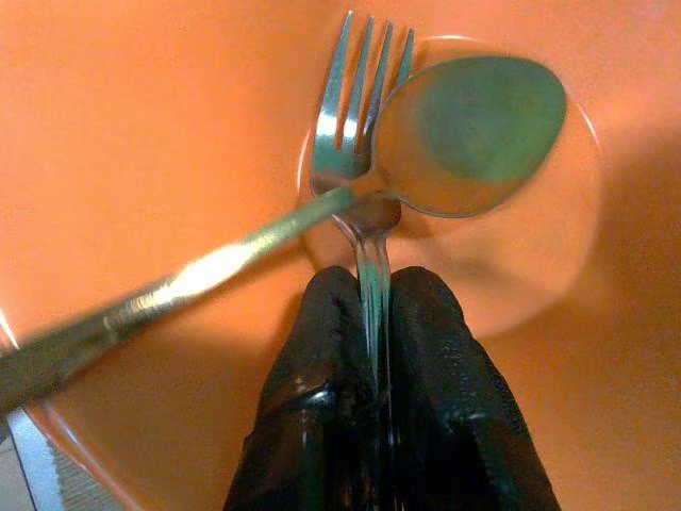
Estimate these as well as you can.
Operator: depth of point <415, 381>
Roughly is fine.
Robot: approximately 6 cm
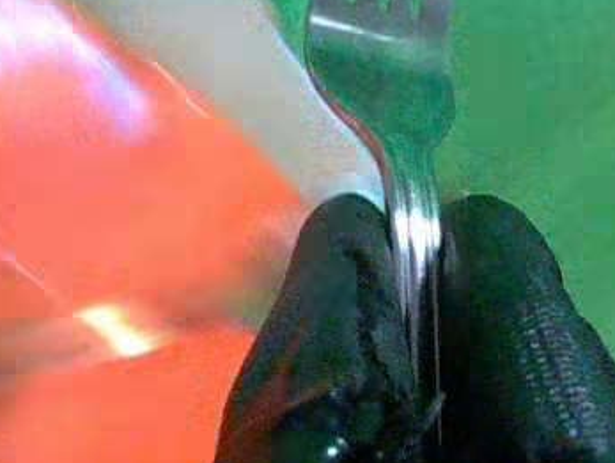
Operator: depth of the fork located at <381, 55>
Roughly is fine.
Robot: approximately 11 cm
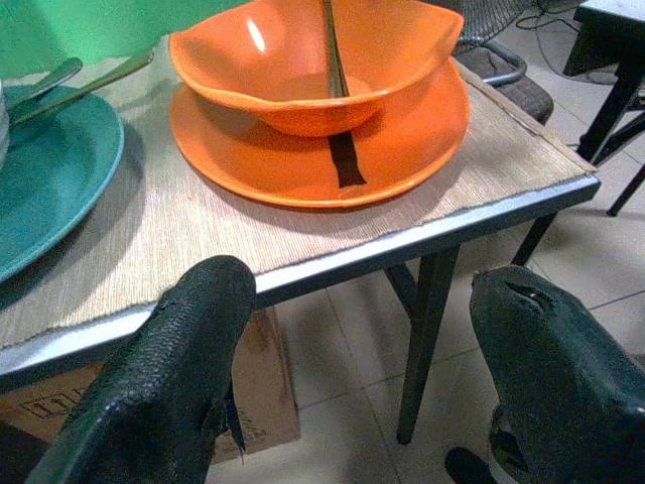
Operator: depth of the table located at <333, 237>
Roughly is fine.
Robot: approximately 23 cm
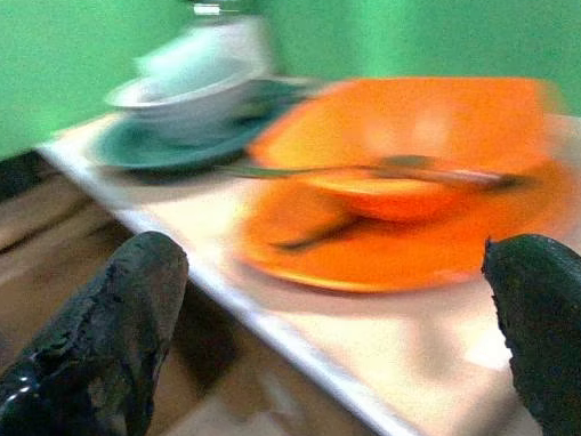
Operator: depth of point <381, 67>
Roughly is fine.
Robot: approximately 52 cm
